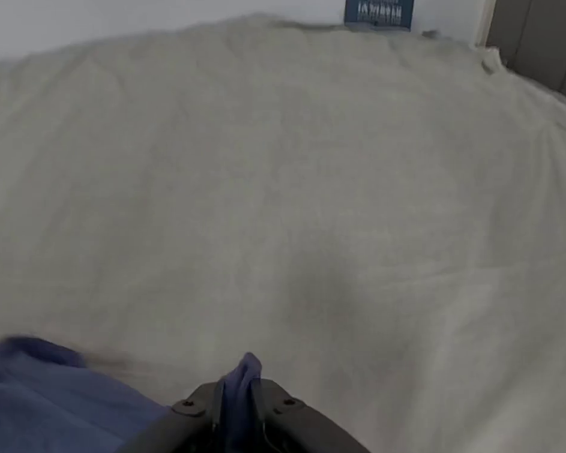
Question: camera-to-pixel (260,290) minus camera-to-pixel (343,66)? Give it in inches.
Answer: -10.1 in.

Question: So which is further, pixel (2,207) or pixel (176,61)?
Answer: Pixel (176,61).

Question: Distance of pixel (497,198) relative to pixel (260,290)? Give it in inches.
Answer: 9.5 in.

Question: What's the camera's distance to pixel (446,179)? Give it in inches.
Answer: 12.0 in.

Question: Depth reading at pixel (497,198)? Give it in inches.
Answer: 11.4 in.

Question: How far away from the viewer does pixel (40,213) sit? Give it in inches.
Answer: 10.5 in.

